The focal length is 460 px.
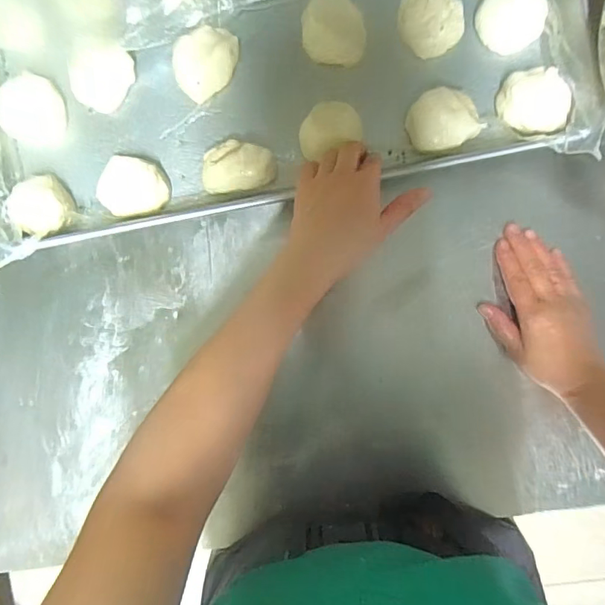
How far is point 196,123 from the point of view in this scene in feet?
1.573

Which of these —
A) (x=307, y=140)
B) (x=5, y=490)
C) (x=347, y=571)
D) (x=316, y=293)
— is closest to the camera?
(x=347, y=571)

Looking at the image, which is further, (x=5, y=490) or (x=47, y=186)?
(x=5, y=490)

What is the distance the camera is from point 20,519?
1.637 feet

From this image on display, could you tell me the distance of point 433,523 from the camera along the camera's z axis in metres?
0.411

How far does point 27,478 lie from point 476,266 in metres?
0.540

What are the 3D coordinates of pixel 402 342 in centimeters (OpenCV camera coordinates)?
(10.5, 4.2, 49.1)

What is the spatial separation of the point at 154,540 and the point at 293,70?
433 mm

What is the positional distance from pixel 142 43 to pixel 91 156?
0.126 m

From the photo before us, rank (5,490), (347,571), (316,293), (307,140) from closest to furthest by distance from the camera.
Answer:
(347,571), (316,293), (307,140), (5,490)

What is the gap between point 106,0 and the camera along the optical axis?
0.446 metres

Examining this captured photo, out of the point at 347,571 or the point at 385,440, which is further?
the point at 385,440

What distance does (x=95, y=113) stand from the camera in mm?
481

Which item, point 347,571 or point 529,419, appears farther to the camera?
point 529,419

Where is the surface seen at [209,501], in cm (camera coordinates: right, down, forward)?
(-6.0, 12.7, 29.2)

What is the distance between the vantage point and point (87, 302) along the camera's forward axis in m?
0.497

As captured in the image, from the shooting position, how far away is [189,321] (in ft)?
1.613

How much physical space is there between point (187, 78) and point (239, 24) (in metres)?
0.077

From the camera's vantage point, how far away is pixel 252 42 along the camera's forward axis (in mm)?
464

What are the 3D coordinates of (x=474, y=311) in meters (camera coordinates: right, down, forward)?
(0.178, 0.009, 0.483)

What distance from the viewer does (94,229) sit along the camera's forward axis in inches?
18.80

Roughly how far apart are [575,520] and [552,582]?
0.607 ft

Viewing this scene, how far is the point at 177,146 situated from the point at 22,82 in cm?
16.7
